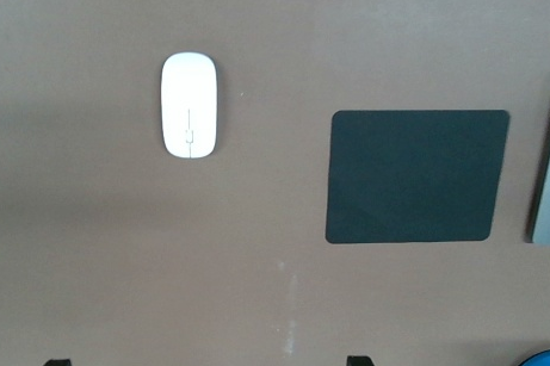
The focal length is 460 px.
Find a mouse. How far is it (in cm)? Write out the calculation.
Location: (187, 78)
Edge pixels: (189, 51), (189, 157)
Size in pixels = 157 - 51 = 106 px
Physical size ≈ 11.3 cm
Depth = focal length × physical size / size in pixels = 460 × 11.3 / 106 = 49.0 cm
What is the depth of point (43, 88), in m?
0.49
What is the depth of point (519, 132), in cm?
52.8
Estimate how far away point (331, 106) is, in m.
0.51
